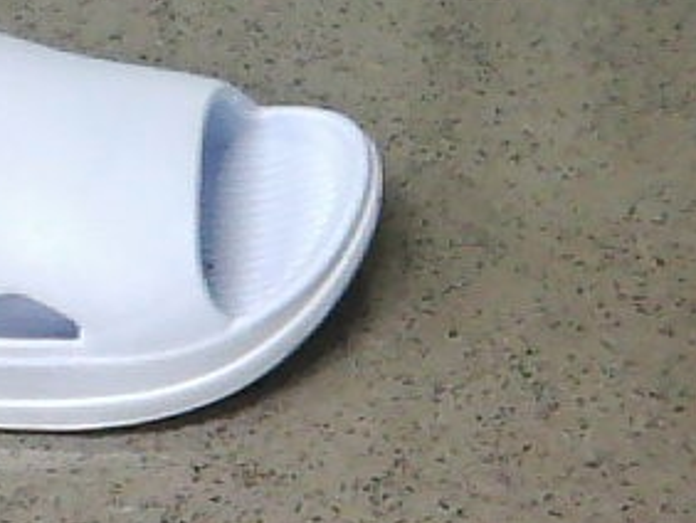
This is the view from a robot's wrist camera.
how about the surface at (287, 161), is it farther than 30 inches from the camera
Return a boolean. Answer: false
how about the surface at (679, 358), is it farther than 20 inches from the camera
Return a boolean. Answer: false
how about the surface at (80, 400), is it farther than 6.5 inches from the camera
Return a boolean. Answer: true
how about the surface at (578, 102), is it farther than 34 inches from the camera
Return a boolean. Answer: false
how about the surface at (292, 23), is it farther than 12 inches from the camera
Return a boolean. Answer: true
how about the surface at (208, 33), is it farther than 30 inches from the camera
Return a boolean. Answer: false
